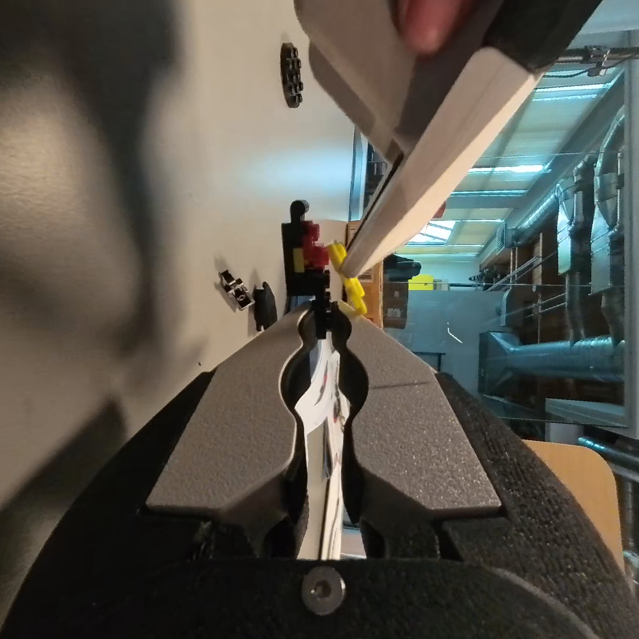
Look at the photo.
The picture puts the point at column 605, row 355 at a depth of 136 inches.
The point at column 34, row 75 lies at a distance from the point at column 147, row 290 of about 2 inches.
The direct distance between the point at column 252, row 382 and the point at column 483, row 57 works out to 3 inches.
The point at column 395, row 463 appears at a camera distance of 3 inches.
In this image, the depth of the point at column 34, row 75 is roughly 3 inches.
From the point at column 605, row 355 to the point at column 395, row 463 it is 173 inches.
The distance from the camera to the point at column 252, row 382 is 4 inches.
